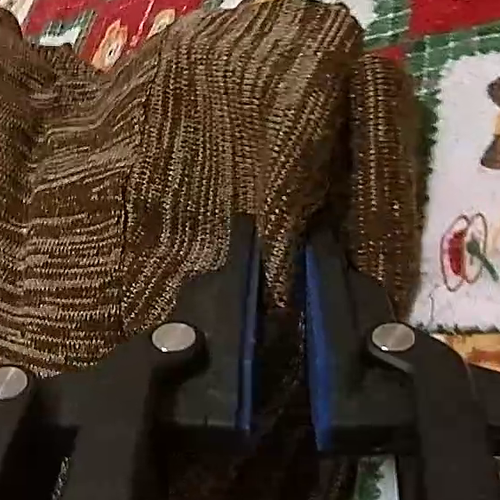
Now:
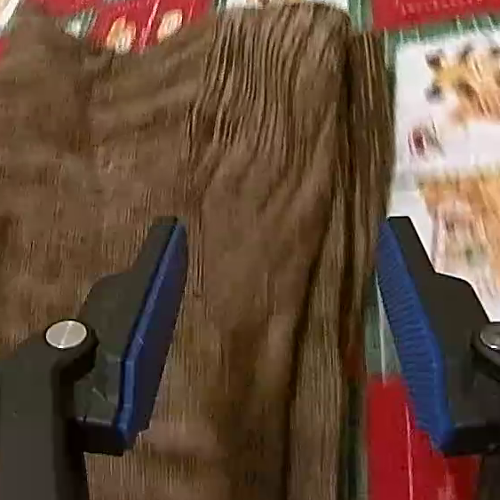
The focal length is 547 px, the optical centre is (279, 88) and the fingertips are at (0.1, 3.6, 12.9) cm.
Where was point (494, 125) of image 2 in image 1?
out of view
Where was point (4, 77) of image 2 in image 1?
out of view
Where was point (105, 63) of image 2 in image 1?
[55, 96]
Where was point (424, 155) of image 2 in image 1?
[460, 289]
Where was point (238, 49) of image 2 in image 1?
[188, 82]
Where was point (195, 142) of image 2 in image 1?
[125, 231]
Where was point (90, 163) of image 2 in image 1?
[13, 246]
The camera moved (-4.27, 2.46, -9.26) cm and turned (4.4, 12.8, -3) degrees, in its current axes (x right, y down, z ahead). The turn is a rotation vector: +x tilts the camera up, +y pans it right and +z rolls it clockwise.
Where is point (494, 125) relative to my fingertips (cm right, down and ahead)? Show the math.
In image 1: out of view, so can't triangulate
Depth by eye ≈ 19.9 cm
Right of the camera ≈ 8.3 cm
Down from the camera ≈ 1.4 cm
From the fingertips = (right, down, depth) − fingertips = (8.3, 1.4, 19.9) − (0.1, 3.6, 12.9) = (8.2, -2.2, 7.0) cm
Is that point where the fingertips would close? no
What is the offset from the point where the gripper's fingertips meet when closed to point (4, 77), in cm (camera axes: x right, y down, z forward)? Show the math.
In image 1: out of view, so can't triangulate
Depth by eye ≈ 26.5 cm
Right of the camera ≈ -14.6 cm
Down from the camera ≈ -0.6 cm
From the fingertips = (right, down, depth) − fingertips = (-14.6, -0.6, 26.5) − (0.1, 3.6, 12.9) = (-14.7, -4.2, 13.6) cm
Is that point where the fingertips would close? no
